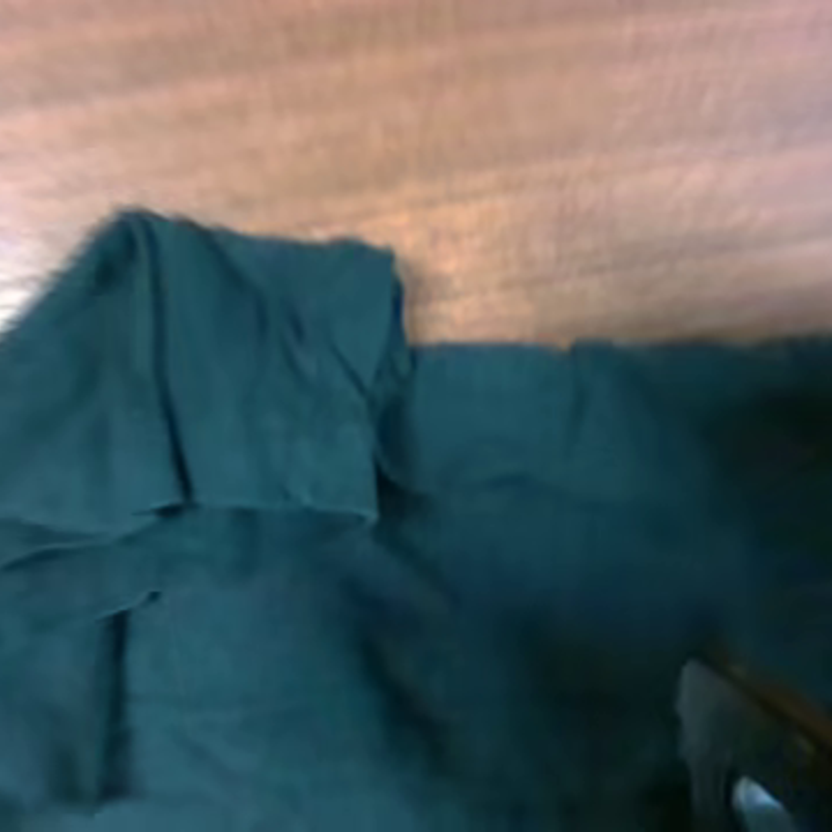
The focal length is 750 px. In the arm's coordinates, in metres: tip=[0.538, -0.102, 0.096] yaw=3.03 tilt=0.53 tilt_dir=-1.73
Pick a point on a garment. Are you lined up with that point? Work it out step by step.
Garment: pixel (313, 569)
Spot straight below the gripper: (303, 574)
Error right in the image ≈ 0.002 m
Error up in the image ≈ 0.001 m
Image right, in the arm's axes = (cos(yaw), sin(yaw)) = (cos(3.03), sin(3.03)) = (-0.994, 0.111)
Image up, in the arm's axes = (-sin(yaw), cos(yaw)) = (-0.111, -0.994)
Move = error right × image right + error up × image up = 0.002 × (-0.994, 0.111) + 0.001 × (-0.111, -0.994) = (-0.002, -0.001) m
Target = tip + move = (0.538, -0.102) + (-0.002, -0.001) = (0.536, -0.103) m
Length of the move = √((-0.002)² + (-0.001)²) = 0.002 m
Lined up (within 0.02 m)? 0.002 < 0.02, so yes
